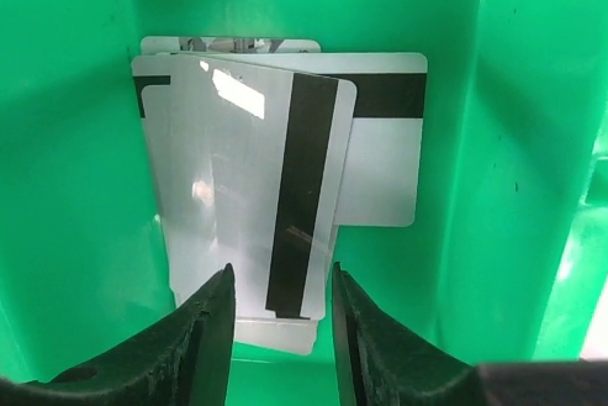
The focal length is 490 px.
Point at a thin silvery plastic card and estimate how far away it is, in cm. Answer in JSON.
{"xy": [247, 140], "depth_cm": 14.7}
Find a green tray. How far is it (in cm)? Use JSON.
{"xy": [551, 29], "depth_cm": 8.2}
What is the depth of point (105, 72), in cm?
12.7
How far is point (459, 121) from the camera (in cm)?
14.5
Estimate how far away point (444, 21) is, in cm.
13.2
